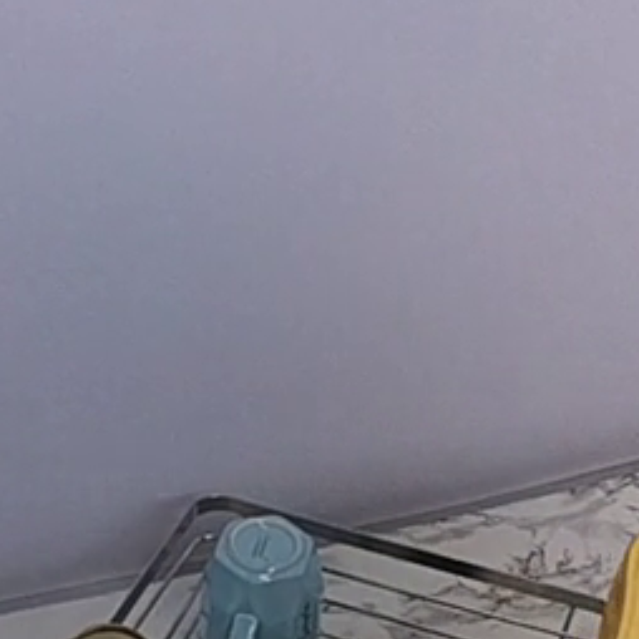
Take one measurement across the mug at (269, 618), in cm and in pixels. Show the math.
Real span ≈ 7.0 cm
Endpoints: (207, 618), (318, 618)
Apparent span = 318 - 207 = 111 px
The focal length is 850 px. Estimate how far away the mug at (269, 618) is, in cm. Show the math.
Distance = focal length * real span / apparent span = 850 * 7.0 / 111 = 53.6 cm
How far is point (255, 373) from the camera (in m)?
0.63
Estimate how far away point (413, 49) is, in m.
0.53
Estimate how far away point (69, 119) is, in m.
0.47
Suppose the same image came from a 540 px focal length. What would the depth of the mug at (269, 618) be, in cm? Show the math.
Distance = focal length * real span / apparent span = 540 * 7.0 / 111 = 34.1 cm
